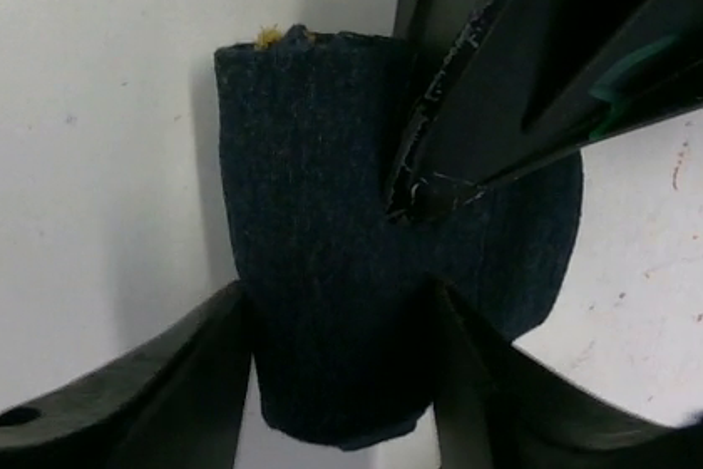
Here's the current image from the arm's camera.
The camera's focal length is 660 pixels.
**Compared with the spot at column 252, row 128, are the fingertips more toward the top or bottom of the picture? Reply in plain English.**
The fingertips are nearer the bottom of the picture than the spot at column 252, row 128.

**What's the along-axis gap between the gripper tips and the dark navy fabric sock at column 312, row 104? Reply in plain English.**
Still 0.5 in.

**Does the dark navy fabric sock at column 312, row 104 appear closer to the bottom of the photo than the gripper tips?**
No.

